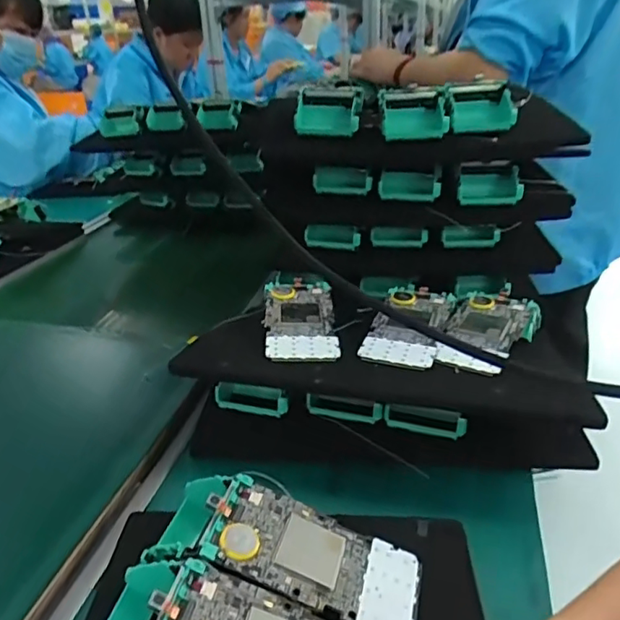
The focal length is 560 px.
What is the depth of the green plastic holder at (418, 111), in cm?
59.5
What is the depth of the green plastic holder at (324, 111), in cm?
60.7
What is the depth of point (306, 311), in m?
0.541
